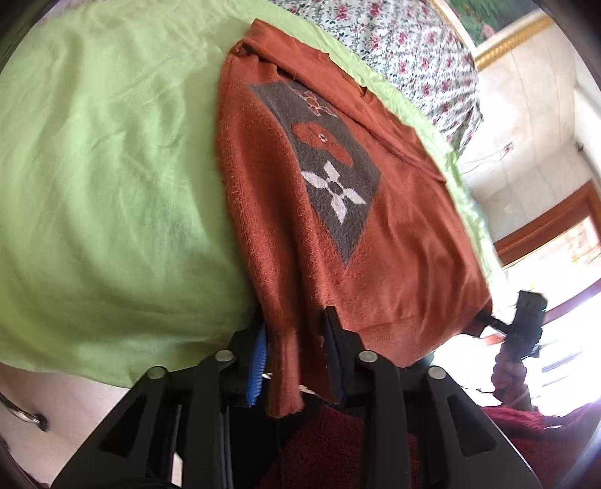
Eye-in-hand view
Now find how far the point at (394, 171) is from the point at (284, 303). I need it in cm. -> 27.5 cm
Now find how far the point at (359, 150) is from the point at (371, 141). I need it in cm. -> 7.6 cm
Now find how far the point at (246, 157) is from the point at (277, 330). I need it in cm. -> 9.2 cm
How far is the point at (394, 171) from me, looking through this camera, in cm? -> 29.4 cm
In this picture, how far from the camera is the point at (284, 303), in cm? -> 10.8 cm
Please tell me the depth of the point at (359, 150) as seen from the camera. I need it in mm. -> 230 mm
